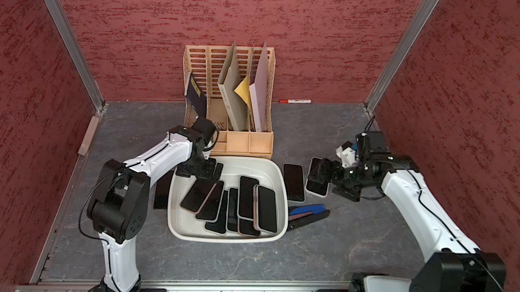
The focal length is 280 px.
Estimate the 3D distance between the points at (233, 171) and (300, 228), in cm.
28.7
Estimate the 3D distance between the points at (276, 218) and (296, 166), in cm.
23.0
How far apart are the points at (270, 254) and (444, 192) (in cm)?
56.2
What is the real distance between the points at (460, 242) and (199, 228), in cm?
64.1
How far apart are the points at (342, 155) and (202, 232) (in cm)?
47.5
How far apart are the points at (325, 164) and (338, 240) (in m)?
0.28
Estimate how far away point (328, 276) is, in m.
0.81
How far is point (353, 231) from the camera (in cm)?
89.5
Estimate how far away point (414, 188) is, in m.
0.53
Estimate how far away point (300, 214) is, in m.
0.90
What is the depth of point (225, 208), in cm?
90.5
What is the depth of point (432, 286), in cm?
42.6
